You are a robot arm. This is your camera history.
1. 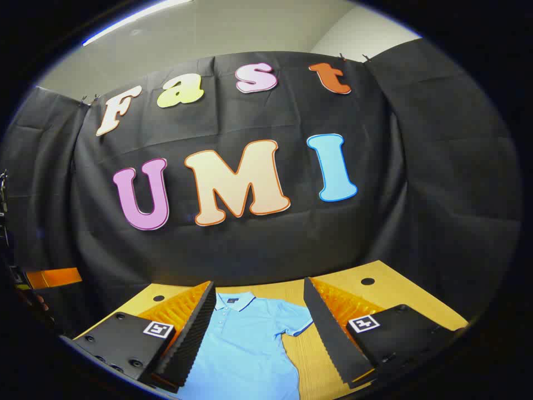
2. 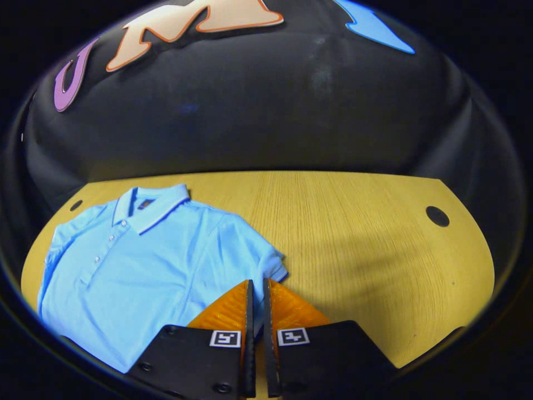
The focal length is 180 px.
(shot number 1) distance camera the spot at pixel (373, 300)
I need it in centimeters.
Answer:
40 cm.
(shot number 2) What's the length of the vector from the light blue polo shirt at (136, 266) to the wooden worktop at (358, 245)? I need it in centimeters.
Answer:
27 cm.
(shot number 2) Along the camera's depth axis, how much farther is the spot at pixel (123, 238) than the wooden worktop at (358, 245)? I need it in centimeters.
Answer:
3 cm.
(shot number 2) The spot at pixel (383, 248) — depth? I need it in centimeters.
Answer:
17 cm.
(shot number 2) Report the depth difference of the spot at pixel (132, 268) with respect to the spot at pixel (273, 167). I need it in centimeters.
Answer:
-18 cm.
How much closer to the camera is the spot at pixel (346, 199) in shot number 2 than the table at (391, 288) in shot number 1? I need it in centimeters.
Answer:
18 cm.
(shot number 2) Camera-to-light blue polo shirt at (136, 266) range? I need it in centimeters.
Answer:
16 cm.
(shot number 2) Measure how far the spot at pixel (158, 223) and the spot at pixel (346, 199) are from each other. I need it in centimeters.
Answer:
29 cm.
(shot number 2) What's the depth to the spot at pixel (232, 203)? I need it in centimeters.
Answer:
26 cm.
